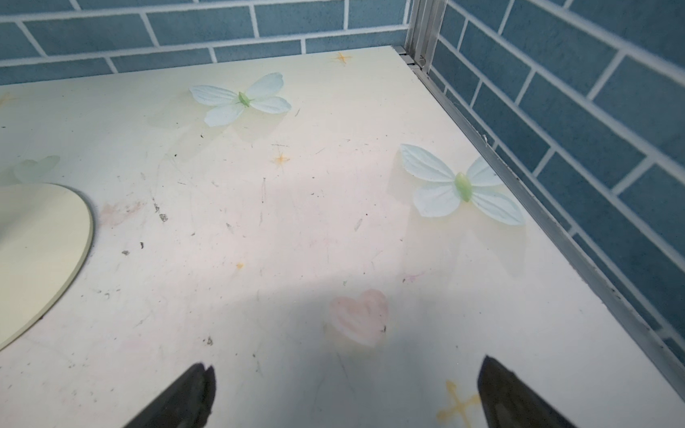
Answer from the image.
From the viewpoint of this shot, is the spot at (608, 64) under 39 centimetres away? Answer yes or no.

Yes.

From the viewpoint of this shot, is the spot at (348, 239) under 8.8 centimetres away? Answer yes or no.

No.

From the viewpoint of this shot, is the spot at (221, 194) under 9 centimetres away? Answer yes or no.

No.

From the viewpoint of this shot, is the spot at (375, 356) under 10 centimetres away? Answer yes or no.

No.

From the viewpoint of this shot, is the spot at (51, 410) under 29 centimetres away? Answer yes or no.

Yes.

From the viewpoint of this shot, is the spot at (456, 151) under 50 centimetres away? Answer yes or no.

Yes.

